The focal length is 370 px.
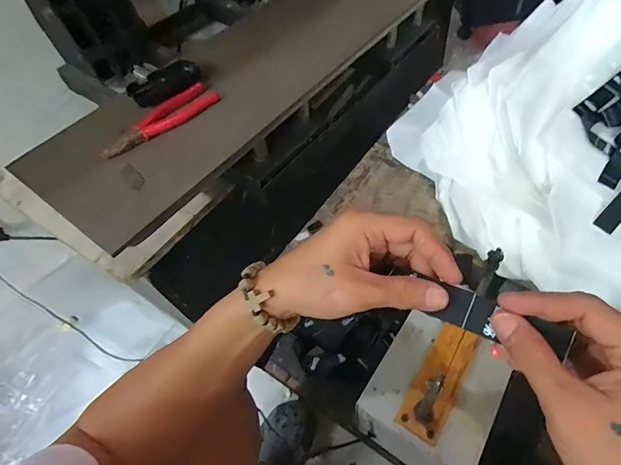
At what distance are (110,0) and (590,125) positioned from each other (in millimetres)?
890

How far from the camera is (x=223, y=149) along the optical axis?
1.636 ft

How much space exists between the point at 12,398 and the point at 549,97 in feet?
3.483

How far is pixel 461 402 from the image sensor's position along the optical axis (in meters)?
0.337

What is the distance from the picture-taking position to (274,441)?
76.4 centimetres

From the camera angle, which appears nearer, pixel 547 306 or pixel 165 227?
pixel 547 306

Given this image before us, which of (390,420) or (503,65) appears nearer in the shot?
(390,420)

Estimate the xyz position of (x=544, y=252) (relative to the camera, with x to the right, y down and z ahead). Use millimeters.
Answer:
(333, 29, 498)

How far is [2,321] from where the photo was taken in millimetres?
1040

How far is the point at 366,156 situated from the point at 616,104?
15.68 inches

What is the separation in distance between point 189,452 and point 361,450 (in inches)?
19.43

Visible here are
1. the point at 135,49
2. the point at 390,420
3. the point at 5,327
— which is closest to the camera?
the point at 390,420

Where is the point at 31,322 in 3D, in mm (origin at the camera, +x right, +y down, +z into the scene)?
(-727, 239, 1063)

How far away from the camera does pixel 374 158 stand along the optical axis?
2.312 feet

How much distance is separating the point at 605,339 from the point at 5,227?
119.8 centimetres

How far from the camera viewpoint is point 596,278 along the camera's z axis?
0.457m

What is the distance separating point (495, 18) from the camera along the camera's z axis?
1259mm

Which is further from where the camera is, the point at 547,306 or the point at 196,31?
the point at 196,31

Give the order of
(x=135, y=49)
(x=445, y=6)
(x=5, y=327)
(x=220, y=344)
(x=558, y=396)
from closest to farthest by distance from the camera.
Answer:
1. (x=558, y=396)
2. (x=220, y=344)
3. (x=135, y=49)
4. (x=5, y=327)
5. (x=445, y=6)

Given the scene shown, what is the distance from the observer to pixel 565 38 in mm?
579

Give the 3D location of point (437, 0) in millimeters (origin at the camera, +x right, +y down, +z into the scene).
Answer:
(432, -779, 1212)

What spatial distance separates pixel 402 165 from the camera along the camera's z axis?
69.5 cm

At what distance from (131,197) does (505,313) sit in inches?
18.05
